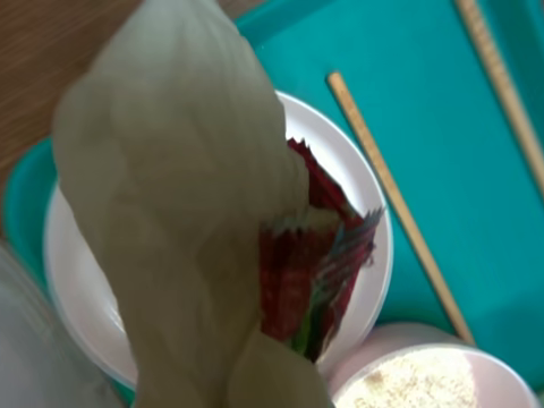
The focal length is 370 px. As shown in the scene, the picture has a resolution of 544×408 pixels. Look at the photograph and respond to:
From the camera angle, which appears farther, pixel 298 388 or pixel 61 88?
pixel 61 88

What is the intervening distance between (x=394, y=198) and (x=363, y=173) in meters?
0.028

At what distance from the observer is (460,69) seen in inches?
7.81

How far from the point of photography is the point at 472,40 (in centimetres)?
19.4

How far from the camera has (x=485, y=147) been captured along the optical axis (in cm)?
20.9

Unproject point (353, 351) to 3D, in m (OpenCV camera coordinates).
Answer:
(0.045, 0.082, 0.206)

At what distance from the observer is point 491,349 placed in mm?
238

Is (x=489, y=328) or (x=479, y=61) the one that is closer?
(x=479, y=61)

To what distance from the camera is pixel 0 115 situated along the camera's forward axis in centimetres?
19.1

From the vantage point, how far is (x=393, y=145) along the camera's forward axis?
0.204 metres

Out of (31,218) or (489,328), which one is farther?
(489,328)

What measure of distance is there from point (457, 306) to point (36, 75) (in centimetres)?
27.5

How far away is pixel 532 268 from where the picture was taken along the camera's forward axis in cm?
22.7

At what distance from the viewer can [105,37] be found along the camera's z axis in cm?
18.7

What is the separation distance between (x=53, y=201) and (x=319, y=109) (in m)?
0.141

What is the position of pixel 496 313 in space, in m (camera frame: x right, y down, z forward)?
(0.139, 0.068, 0.232)

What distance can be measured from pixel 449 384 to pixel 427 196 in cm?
11.6

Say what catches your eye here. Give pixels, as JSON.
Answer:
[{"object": "crumpled white napkin", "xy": [175, 227]}, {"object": "red-marked wrapper", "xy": [317, 272]}]
